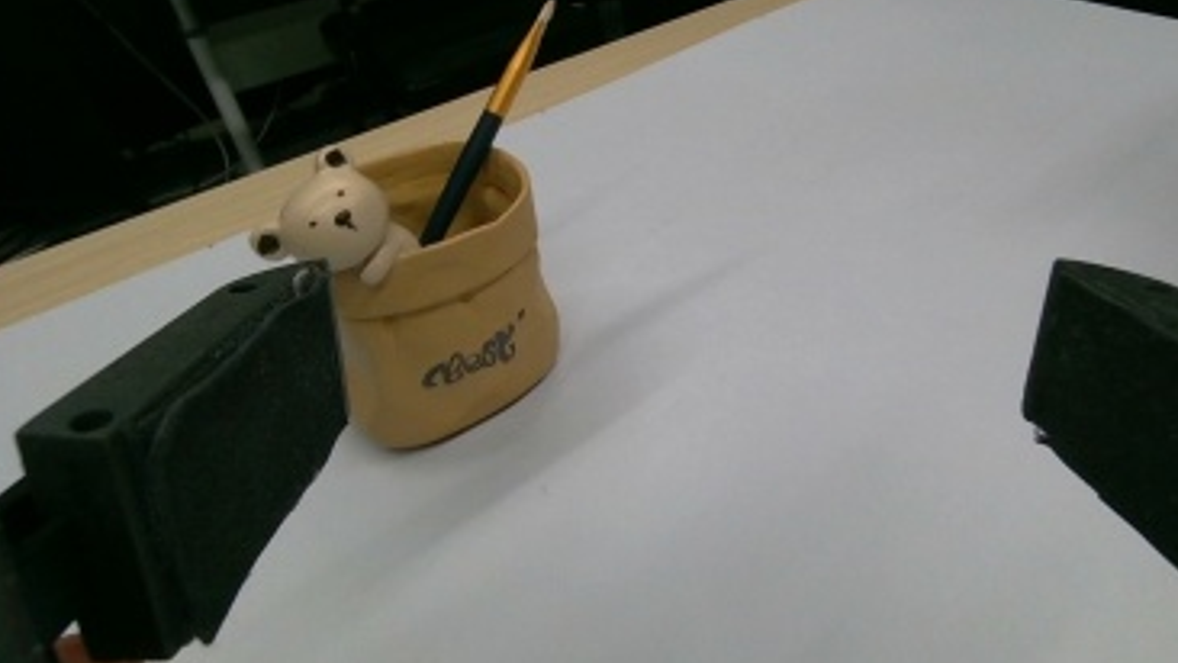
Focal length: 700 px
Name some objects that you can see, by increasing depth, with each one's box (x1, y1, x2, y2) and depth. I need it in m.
- tan bear pen holder: [335, 142, 560, 447]; 0.219 m
- black and orange pen: [418, 0, 554, 248]; 0.236 m

